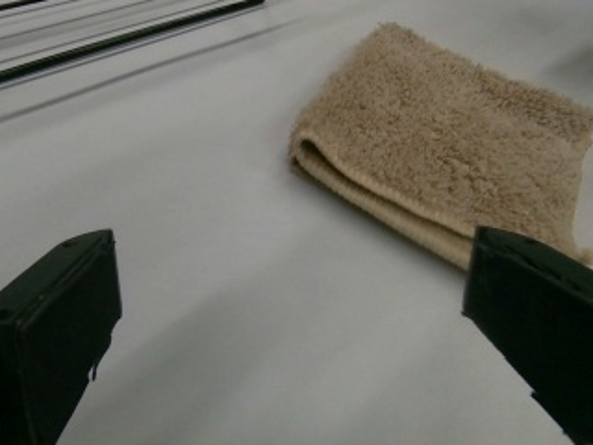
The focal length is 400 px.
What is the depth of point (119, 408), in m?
0.12
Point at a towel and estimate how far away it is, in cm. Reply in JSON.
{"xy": [453, 156], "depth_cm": 18.1}
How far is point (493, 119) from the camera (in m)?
0.20
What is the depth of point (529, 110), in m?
0.21
